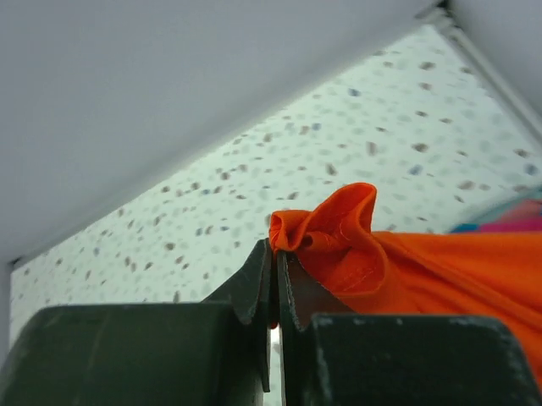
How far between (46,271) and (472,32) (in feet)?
3.326

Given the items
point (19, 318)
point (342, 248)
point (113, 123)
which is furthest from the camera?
point (19, 318)

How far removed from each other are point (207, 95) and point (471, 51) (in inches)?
17.85

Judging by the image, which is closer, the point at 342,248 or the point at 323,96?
the point at 342,248

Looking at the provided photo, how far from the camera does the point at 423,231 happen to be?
0.478 m

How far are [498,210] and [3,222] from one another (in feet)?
3.088

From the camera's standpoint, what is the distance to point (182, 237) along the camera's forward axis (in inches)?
25.66

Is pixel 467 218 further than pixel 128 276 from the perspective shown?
No

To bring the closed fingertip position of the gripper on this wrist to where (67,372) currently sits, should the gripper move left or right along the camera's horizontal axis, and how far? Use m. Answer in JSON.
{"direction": "left", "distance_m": 0.018}

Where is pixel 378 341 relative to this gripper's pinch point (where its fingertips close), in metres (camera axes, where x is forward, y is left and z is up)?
(-0.118, -0.011, 0.005)

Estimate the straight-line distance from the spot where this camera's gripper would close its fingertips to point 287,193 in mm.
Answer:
440

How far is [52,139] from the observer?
1.884ft

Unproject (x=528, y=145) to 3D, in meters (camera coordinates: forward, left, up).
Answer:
(0.456, -0.348, 0.088)

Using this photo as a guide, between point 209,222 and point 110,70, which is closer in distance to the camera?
point 110,70

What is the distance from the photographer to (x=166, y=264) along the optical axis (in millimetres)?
649

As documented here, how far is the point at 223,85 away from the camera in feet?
1.950

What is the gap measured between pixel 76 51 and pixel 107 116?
0.411 ft

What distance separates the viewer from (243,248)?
23.25 inches

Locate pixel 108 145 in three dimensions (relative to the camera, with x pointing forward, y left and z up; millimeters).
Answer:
(629, 321, 119)

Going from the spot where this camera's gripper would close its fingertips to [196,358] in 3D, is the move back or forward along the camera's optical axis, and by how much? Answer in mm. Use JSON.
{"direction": "back", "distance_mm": 118}

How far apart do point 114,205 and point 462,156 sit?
27.67 inches

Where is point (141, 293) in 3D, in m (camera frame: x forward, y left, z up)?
(0.653, 0.269, -0.167)

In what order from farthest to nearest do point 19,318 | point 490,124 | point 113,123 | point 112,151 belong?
point 19,318 > point 112,151 > point 113,123 > point 490,124

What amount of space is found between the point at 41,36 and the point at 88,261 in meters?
0.476

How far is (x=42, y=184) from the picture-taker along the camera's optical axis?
661 mm

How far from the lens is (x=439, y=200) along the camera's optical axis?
0.482 metres

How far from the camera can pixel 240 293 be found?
8.7cm
